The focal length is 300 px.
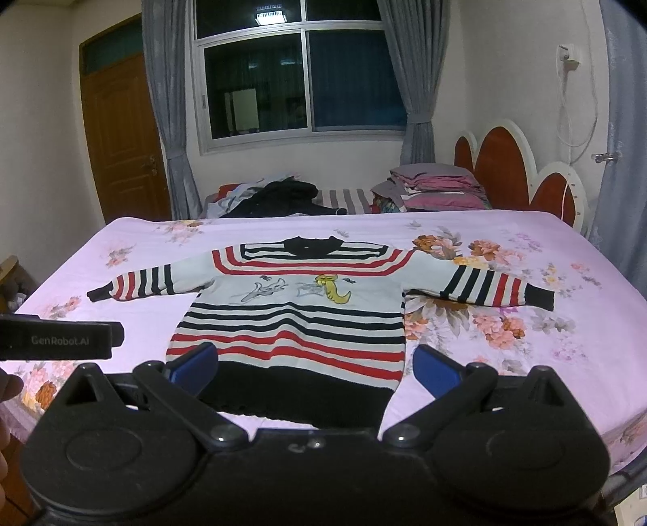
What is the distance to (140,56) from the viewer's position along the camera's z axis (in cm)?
164.4

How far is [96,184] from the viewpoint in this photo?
7.241 feet

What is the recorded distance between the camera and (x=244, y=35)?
5.642 feet

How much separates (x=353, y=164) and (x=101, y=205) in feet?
7.834

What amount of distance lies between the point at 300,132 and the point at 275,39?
82.7 cm

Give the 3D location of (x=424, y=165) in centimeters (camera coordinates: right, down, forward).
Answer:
(62.9, -65.2, 160.4)

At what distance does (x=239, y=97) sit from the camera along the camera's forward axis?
2.019 meters

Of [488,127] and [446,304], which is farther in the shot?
[488,127]

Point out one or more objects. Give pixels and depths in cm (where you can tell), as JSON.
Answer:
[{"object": "black bar", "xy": [57, 339]}, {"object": "striped sweater", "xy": [299, 308], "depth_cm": 58.8}]

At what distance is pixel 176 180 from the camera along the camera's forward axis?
6.943 feet

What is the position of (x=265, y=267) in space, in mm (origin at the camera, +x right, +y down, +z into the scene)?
(-127, -21, 732)

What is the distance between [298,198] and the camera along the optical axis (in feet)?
5.821

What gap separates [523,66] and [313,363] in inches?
72.94

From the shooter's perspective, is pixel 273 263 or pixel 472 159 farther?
pixel 472 159

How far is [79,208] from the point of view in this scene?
2150 millimetres

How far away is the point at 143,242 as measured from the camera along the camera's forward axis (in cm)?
89.9

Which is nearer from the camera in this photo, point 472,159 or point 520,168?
point 520,168

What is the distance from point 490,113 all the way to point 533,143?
22.26 inches
